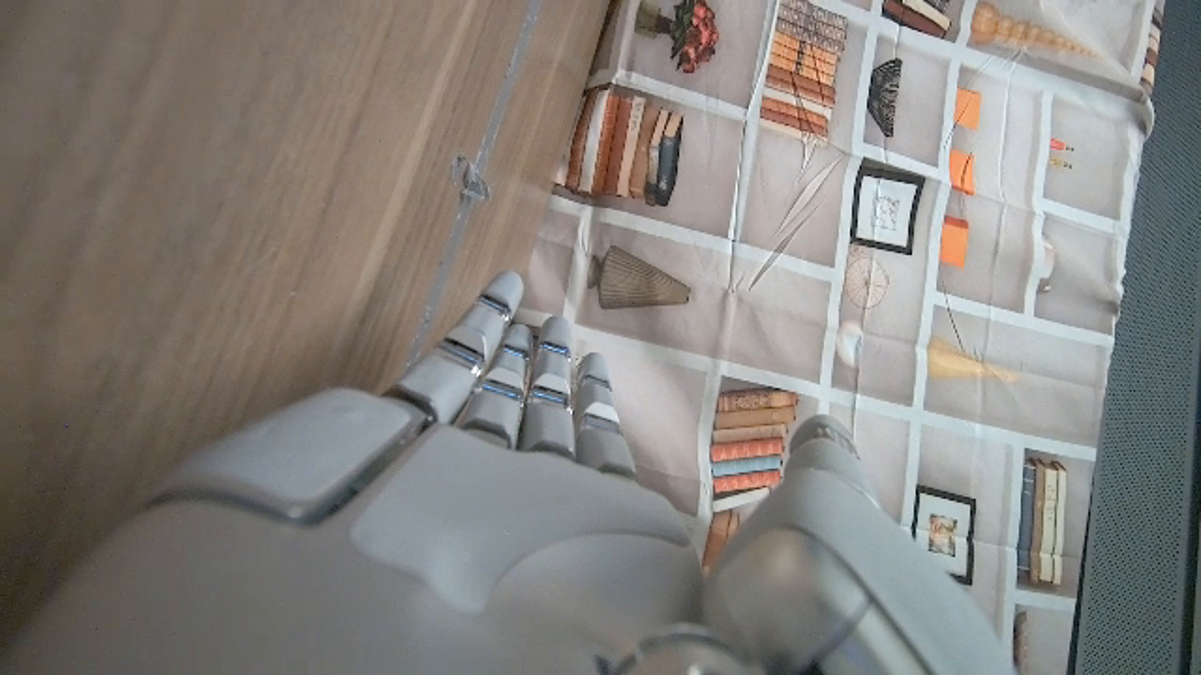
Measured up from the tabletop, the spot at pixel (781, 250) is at 32 centimeters.
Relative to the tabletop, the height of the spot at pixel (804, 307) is 37 centimeters.
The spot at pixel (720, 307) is 26 centimeters above the tabletop.
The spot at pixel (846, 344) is 44 centimeters above the tabletop.
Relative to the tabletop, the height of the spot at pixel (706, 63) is 15 centimeters.
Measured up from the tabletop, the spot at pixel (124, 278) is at 0 centimeters.
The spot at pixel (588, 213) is 5 centimeters above the tabletop.
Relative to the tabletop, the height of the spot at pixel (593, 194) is 5 centimeters.
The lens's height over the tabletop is 10 centimeters.
